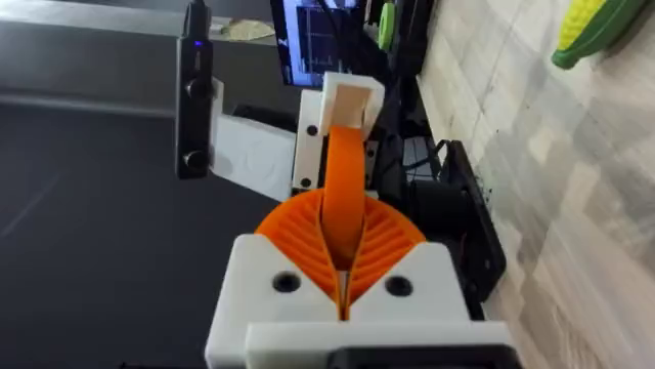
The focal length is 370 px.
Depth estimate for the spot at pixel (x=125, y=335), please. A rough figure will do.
Around 183 cm.
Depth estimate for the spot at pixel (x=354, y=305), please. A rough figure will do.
Around 13 cm.
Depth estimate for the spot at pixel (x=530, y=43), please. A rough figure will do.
Around 33 cm.
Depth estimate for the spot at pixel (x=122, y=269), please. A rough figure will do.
Around 212 cm.
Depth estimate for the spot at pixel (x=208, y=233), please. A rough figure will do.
Around 235 cm.
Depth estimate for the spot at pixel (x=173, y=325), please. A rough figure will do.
Around 188 cm.
